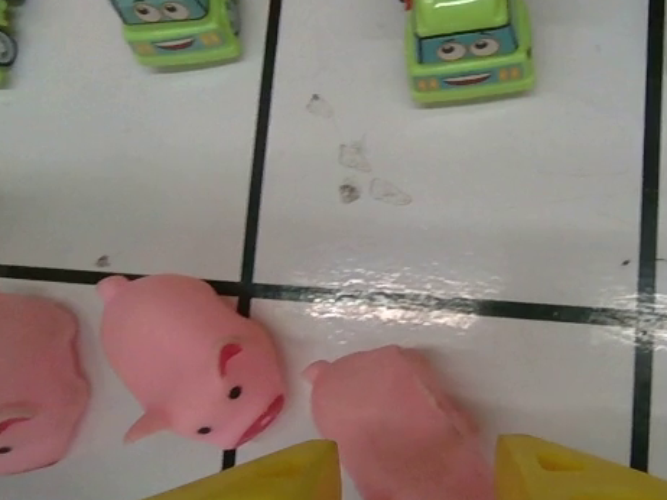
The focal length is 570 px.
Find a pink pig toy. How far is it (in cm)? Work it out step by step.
Position in the image: (15, 383)
Opposite edges: (15, 295), (15, 473)
Span in pixels = 473 − 295 = 178 px
Actual span ≈ 4.5 cm
Distance from the camera = focal length × actual span / span in pixels = 570 × 4.5 / 178 = 14.4 cm
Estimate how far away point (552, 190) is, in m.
0.137
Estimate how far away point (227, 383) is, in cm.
12.5
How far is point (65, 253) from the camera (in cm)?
16.5
